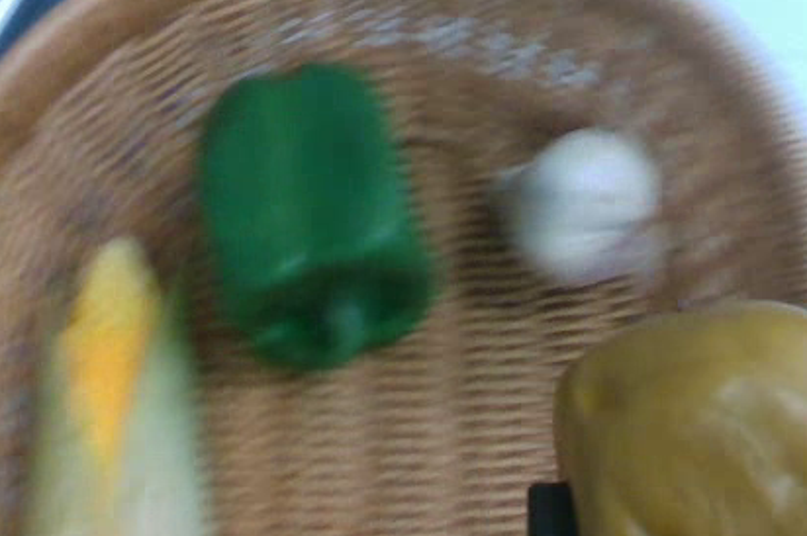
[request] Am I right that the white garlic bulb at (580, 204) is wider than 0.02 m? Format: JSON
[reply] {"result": true}
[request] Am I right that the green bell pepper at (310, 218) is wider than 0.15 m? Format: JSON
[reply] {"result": false}
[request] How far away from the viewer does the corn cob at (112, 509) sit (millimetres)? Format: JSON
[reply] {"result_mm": 328}
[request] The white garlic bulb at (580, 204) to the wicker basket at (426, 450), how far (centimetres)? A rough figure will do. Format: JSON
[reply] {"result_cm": 9}
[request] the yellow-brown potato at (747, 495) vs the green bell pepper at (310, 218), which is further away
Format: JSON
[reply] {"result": "green bell pepper"}
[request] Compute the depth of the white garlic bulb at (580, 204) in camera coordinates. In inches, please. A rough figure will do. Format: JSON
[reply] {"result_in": 14}
